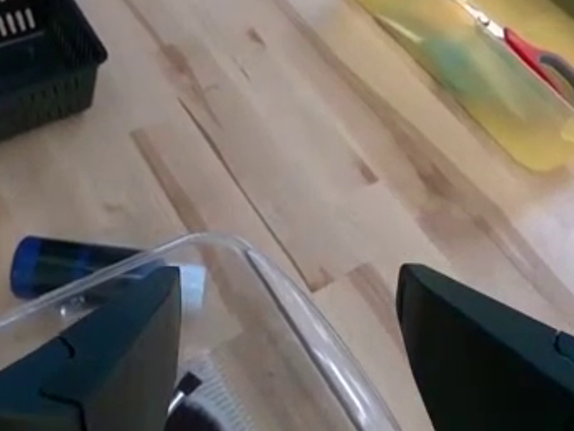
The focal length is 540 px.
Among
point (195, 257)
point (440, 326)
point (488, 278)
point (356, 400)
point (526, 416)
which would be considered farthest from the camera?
point (488, 278)

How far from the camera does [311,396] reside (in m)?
0.290

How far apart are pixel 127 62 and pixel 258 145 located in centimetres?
11.9

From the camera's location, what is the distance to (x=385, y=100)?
410 mm

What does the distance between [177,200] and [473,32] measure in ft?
0.770

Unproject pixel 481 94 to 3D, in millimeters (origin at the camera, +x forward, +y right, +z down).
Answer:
(397, 139, -88)

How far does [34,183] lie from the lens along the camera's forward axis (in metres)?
0.326

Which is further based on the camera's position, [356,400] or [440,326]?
[356,400]

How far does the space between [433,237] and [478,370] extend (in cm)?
27.7

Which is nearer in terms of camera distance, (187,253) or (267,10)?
(187,253)

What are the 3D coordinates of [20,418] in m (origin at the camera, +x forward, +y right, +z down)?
(0.045, -0.023, 0.017)

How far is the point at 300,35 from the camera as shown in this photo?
0.432 meters

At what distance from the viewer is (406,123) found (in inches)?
15.80

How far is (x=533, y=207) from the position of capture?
14.99 inches

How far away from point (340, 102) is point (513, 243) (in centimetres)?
15.3

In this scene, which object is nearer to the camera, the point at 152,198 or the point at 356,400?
the point at 356,400

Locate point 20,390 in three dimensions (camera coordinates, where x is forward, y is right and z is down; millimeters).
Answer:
(58, -30, 19)

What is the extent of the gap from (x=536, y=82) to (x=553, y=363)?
1.069ft

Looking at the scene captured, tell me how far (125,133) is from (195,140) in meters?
0.047

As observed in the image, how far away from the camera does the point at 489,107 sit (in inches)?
15.61

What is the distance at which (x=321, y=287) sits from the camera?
32.3 centimetres

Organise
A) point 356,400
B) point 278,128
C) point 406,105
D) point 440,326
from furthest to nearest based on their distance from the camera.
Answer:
1. point 406,105
2. point 278,128
3. point 356,400
4. point 440,326

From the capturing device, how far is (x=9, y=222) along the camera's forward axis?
0.310 m
